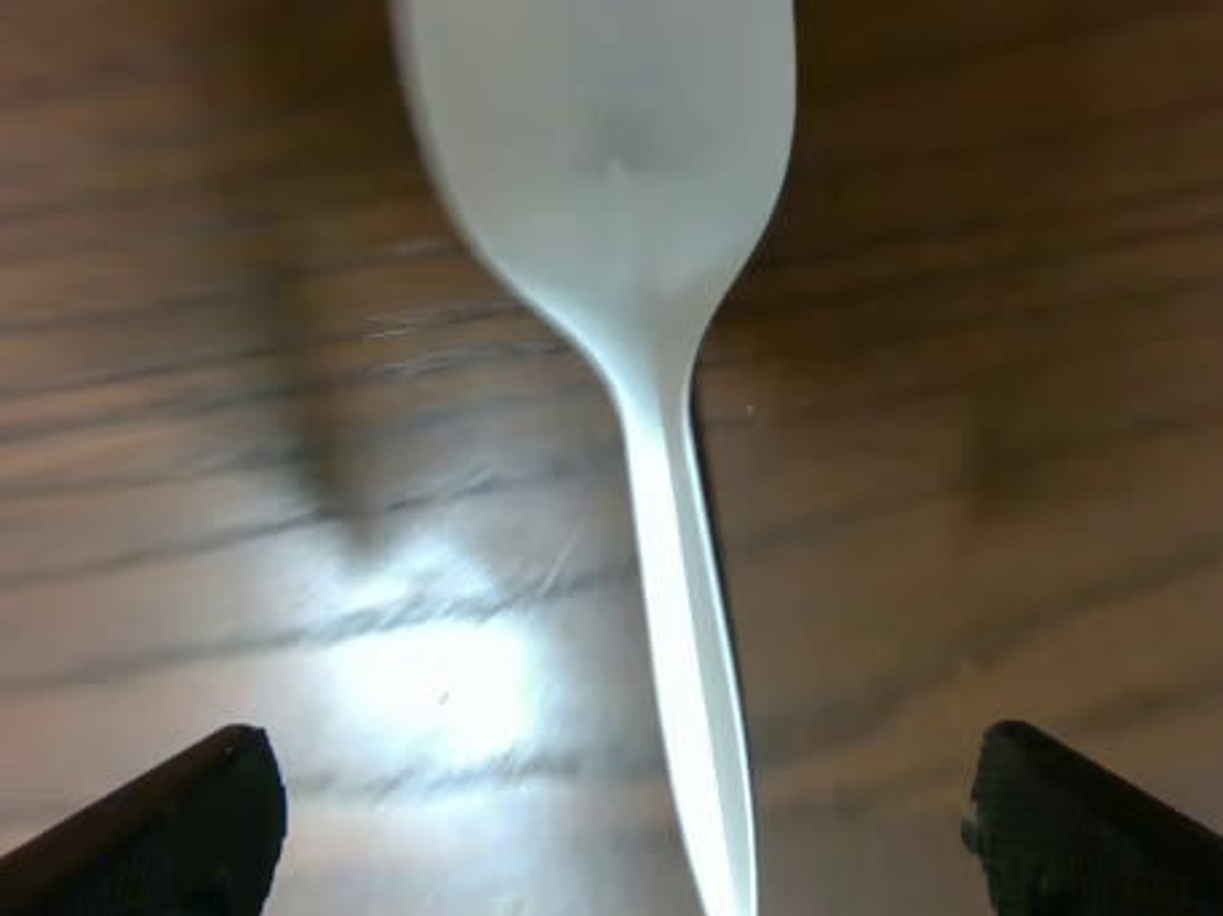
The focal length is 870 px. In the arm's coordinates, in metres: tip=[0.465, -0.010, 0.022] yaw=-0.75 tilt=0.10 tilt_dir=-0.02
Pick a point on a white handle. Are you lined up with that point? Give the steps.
White handle: at (700, 706)
Going straight down, the gripper lands at: (596, 646)
Offset right in the picture ≈ 0.016 m
Offset up in the picture ≈ -0.011 m
Picture right, in the arm's axes = (cos(yaw), sin(yaw)) = (cos(-0.75), sin(-0.75)) = (0.732, -0.682)
Picture up, in the arm's axes = (-sin(yaw), cos(yaw)) = (0.682, 0.732)
Move = offset right × picture right + offset up × picture up = 0.016 × (0.732, -0.682) + (-0.011) × (0.682, 0.732) = (0.004, -0.019) m
Goal = tip + move = (0.465, -0.010) + (0.004, -0.019) = (0.469, -0.029) m
Distance to move = √(0.004² + (-0.019)²) = 0.019 m
Lined up (within 0.02 m)? 0.019 < 0.02, so yes
